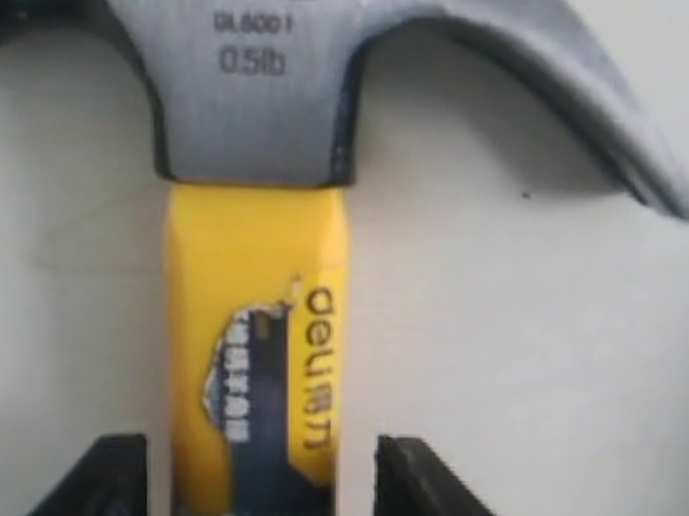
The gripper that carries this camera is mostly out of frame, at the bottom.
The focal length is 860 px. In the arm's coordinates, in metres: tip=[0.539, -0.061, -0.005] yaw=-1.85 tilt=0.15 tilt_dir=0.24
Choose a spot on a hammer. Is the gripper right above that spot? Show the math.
Hammer: pixel (247, 2)
Spot straight below the gripper: (269, 498)
Offset right in the image ≈ -0.002 m
Offset up in the image ≈ 0.066 m
Image right, in the arm's axes = (cos(yaw), sin(yaw)) = (cos(-1.85), sin(-1.85)) = (-0.276, -0.961)
Image up, in the arm's axes = (-sin(yaw), cos(yaw)) = (0.961, -0.276)
Move = offset right × image right + offset up × image up = -0.002 × (-0.276, -0.961) + 0.066 × (0.961, -0.276) = (0.064, -0.016) m
Goal = tip + move = (0.539, -0.061) + (0.064, -0.016) = (0.603, -0.077) m
Distance to move = √(0.064² + (-0.016)²) = 0.066 m
Lined up (within 0.02 m)? 0.066 ≥ 0.02, so no
